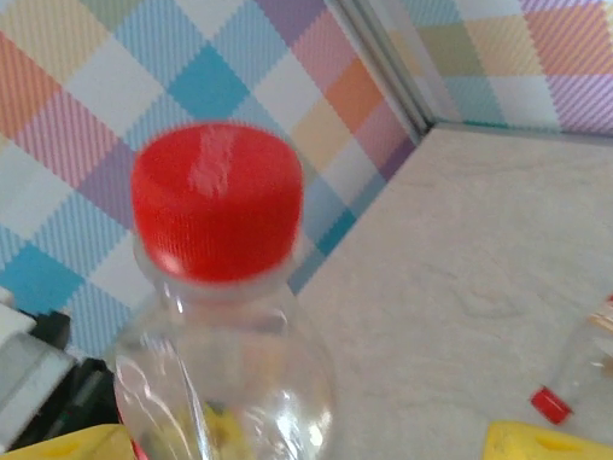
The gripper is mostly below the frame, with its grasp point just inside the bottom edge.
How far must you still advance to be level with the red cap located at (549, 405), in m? approximately 0.237 m
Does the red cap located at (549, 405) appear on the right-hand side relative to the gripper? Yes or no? yes
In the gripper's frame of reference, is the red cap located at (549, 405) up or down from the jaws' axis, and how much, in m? down by 0.205 m
